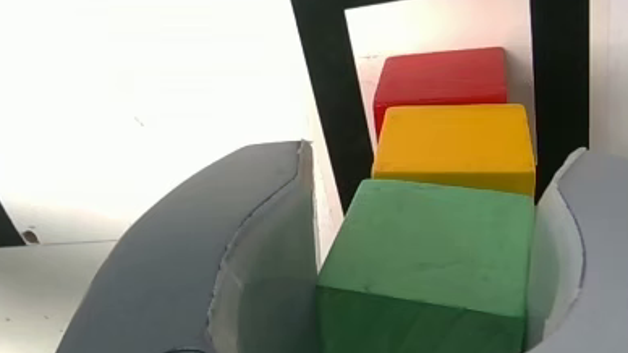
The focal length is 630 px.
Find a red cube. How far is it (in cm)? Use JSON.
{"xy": [462, 76], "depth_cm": 19.8}
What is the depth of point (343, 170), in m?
0.26
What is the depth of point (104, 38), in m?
0.25
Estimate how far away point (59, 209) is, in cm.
30.4
